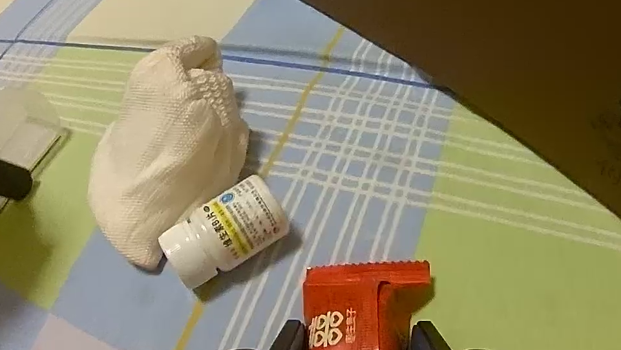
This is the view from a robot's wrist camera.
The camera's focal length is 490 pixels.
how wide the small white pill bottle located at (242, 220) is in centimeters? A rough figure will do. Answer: About 3 centimeters.
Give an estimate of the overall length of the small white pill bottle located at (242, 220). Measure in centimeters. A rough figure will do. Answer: About 5 centimeters.
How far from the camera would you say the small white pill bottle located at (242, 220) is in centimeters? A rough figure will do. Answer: About 18 centimeters.
